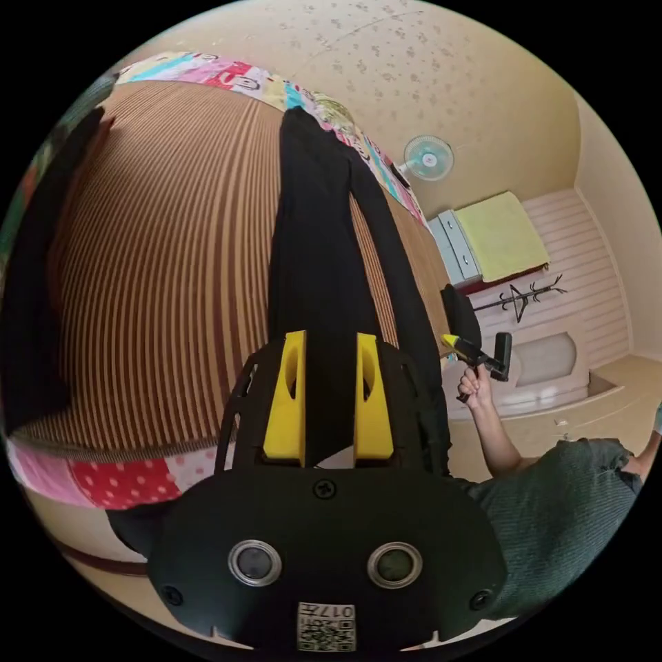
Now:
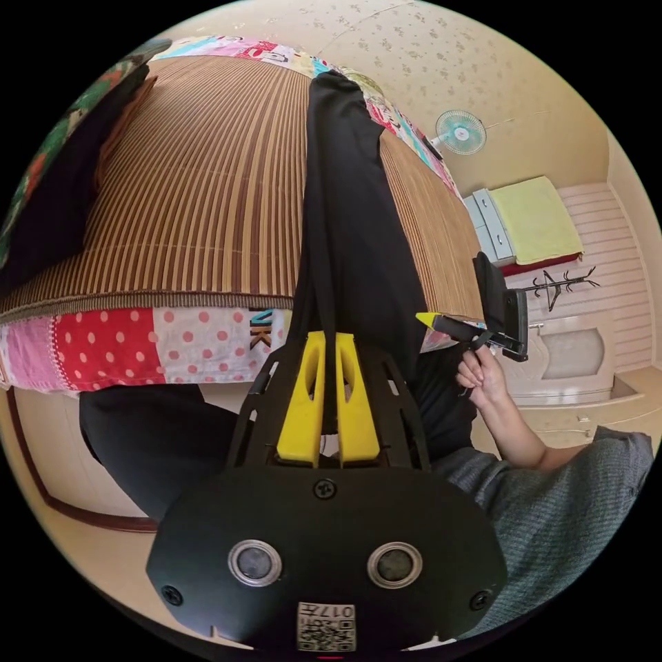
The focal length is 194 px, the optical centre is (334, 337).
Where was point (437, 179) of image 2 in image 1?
[405, 212]
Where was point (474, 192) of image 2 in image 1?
[440, 214]
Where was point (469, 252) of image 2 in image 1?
[437, 284]
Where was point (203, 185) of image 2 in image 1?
[166, 295]
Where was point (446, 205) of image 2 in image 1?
[414, 240]
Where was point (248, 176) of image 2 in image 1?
[213, 274]
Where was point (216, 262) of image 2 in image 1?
[197, 395]
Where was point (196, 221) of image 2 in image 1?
[166, 347]
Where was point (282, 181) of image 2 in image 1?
[249, 274]
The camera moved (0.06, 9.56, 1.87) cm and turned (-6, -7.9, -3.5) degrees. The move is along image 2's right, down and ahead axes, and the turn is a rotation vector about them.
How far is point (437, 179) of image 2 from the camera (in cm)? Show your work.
In image 1: (405, 212)
Lens distortion: too large to triangulate
Depth by eye ≈ 72.0 cm
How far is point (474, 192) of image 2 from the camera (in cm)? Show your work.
In image 1: (440, 214)
Lens distortion: too large to triangulate
Depth by eye ≈ 151.2 cm
